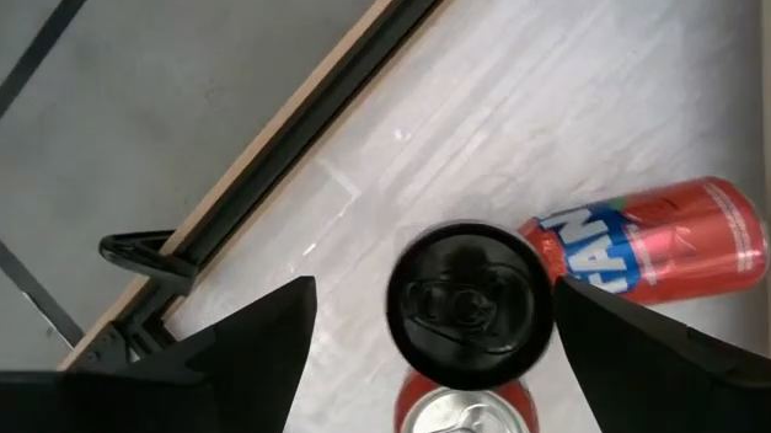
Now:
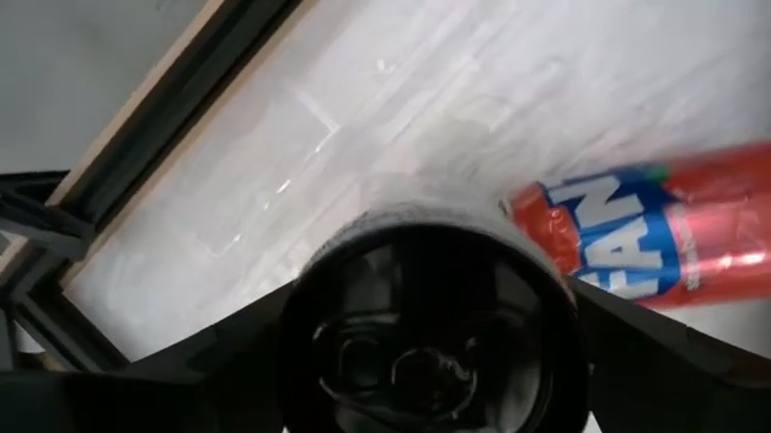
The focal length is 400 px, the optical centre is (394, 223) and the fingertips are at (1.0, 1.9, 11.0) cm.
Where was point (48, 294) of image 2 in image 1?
[156, 325]
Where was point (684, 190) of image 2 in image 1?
[635, 214]
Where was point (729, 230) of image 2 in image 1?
[670, 240]
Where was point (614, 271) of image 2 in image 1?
[591, 273]
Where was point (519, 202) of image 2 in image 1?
[523, 231]
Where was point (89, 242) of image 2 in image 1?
[193, 281]
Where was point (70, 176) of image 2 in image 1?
[177, 233]
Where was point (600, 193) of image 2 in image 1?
[577, 220]
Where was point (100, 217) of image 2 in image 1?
[201, 261]
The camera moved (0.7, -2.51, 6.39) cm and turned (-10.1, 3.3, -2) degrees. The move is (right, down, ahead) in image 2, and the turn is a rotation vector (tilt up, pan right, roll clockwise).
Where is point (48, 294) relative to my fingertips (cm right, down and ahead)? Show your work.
In image 1: (156, 325)
Lens distortion: small
Without the rotation = (156, 325) rotated by (10.1, -3.3, 2) degrees = (129, 246)
Parallax in x = 129 − 48 = 81 px
Pixels from centre = 129 − 394 = -265 px
Depth = (focal length × move right − pixels from centre × move ahead) ÷ parallax = (400 × 0.7 − (-265) × 6.39) ÷ 81 = (280 − (-1693.35)) ÷ 81 = 1973.35 ÷ 81 = 24.4 cm
Right of the camera ≈ -21.5 cm
Down from the camera ≈ 4.4 cm
From the fingertips = (right, down, depth) − fingertips = (-21.5, 4.4, 24.4) − (1.0, 1.9, 11.0) = (-22.5, 2.5, 13.4) cm
Would the fingertips close on that exact spot? no
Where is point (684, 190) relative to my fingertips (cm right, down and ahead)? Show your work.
In image 1: (635, 214)
Lens distortion: small
Without the rotation = (635, 214) rotated by (10.1, -3.3, 2) degrees = (610, 152)
Parallax in x = 610 − 684 = -74 px
Pixels from centre = 610 − 394 = 216 px
Depth = (focal length × move right − pixels from centre × move ahead) ÷ parallax = (400 × 0.7 − 216 × 6.39) ÷ (-74) = (280 − 1380.24) ÷ (-74) = -1100.24 ÷ (-74) = 14.9 cm
Right of the camera ≈ 11.0 cm
Down from the camera ≈ -1.3 cm
From the fingertips = (right, down, depth) − fingertips = (11.0, -1.3, 14.9) − (1.0, 1.9, 11.0) = (10.0, -3.2, 3.9) cm
Would the fingertips close on that exact spot? no
